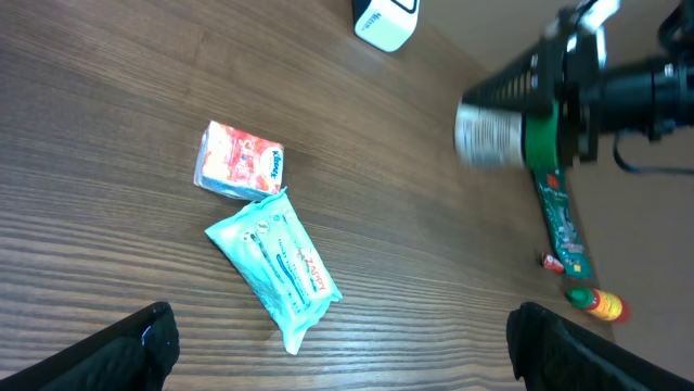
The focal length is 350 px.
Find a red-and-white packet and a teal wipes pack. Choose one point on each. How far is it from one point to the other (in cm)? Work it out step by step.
Red-and-white packet: pixel (240, 164), depth ~ 30.4 cm
Teal wipes pack: pixel (261, 238), depth ~ 29.2 cm
Gap in the image plane ~ 6.6 cm
Depth gap = 30.4 - 29.2 = 1.2 cm
Straight-line distance = sqrt(gap in the image plane**2 + depth gap**2) = sqrt(6.6**2 + 1.2**2) = 6.7 cm
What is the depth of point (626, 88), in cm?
25.9
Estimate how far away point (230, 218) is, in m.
0.292
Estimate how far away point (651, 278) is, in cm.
72.4
